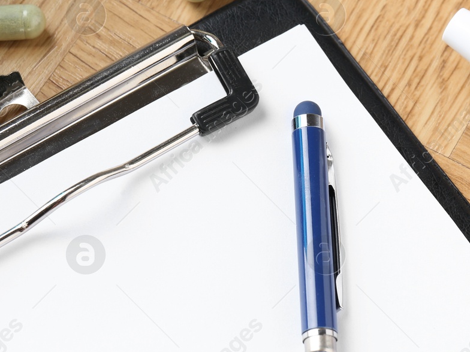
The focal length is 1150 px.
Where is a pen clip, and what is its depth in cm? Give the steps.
Pixel: (334, 227)
Opposite edges: (328, 143), (340, 309)
Span in the image = √((340 - 328)² + (309 - 143)²) = 166 px
Real span ≈ 3.9 cm
Depth = focal length × real span / span in the image = 1150 × 3.9 / 166 = 27.0 cm
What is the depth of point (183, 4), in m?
0.29
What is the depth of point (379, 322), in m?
0.26
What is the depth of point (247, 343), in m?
0.26
